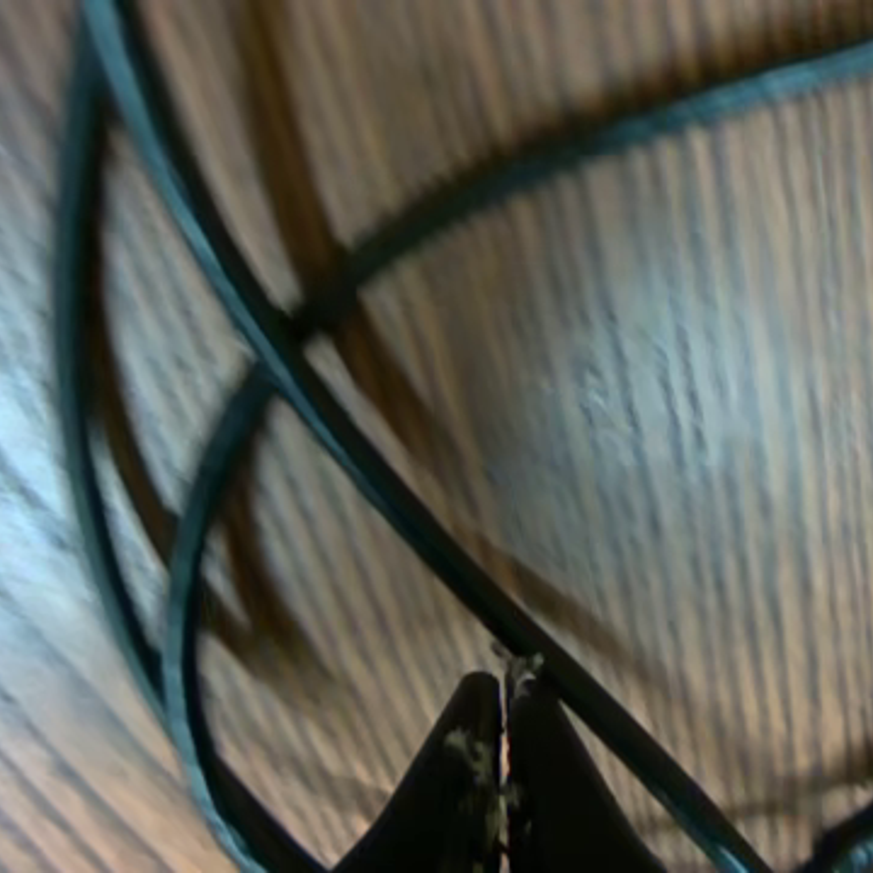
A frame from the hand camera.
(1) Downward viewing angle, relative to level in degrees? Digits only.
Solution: 67
